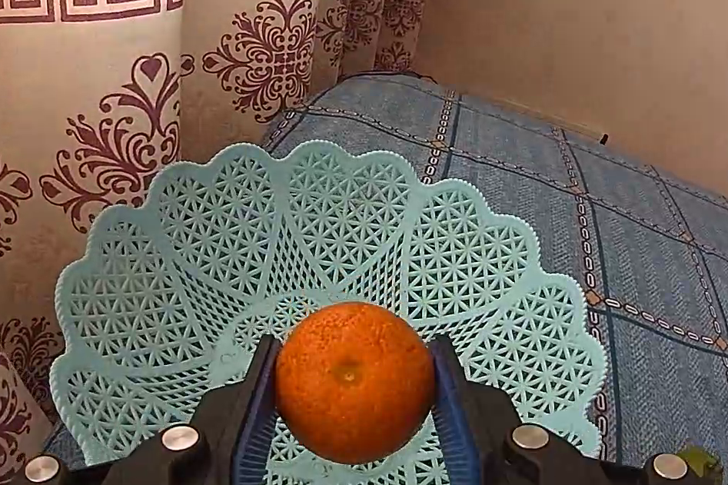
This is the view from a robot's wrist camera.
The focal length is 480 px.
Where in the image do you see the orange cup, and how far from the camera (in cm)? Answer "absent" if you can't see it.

absent

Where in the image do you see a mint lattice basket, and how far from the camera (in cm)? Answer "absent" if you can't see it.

column 174, row 281, 21.2 cm

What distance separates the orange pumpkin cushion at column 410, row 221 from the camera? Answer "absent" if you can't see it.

absent

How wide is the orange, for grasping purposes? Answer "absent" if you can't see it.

3.5 cm.

